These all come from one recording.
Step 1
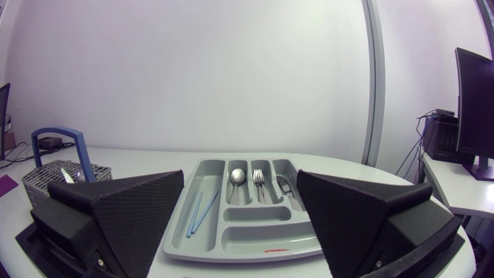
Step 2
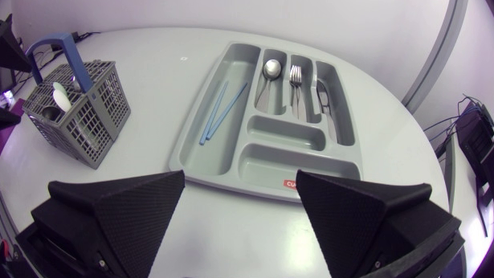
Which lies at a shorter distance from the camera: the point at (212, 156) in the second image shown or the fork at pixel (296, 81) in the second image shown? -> The point at (212, 156) in the second image shown
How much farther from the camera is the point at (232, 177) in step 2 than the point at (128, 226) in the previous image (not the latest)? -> 17.5 centimeters
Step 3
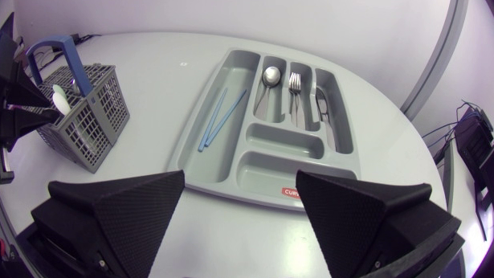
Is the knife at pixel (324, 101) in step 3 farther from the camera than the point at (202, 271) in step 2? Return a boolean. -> True
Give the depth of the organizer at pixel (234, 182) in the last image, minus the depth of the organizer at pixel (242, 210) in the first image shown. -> -10.6 centimeters
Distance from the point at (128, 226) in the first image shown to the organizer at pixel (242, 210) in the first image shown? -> 30.4 centimeters
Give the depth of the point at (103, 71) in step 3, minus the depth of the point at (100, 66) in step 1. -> -45.4 centimeters
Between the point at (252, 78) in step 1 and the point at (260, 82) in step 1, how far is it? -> 4.0 centimeters
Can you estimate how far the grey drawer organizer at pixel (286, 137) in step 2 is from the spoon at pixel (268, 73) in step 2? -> 18.6 centimeters
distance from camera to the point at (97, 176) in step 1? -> 24.4 centimeters
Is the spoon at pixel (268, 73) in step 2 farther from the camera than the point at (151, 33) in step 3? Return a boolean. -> False
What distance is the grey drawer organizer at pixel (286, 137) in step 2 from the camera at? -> 30.0 centimeters
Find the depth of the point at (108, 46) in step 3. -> 53.0 centimeters
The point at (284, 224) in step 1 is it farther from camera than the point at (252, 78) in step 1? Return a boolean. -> False
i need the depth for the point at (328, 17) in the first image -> 69.4 centimeters
